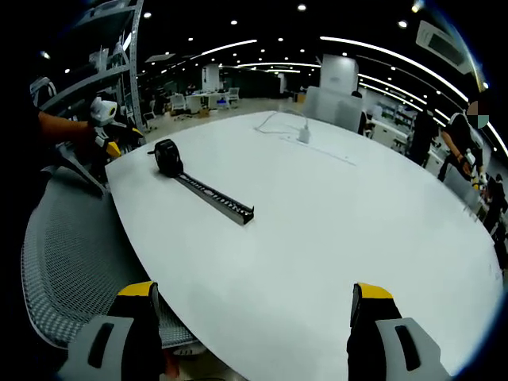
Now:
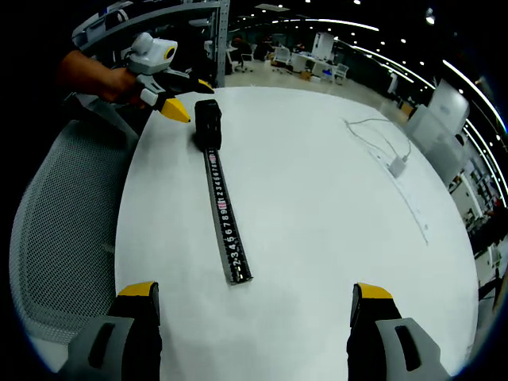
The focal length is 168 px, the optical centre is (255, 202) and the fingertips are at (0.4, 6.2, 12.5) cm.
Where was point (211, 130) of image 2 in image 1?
[175, 158]
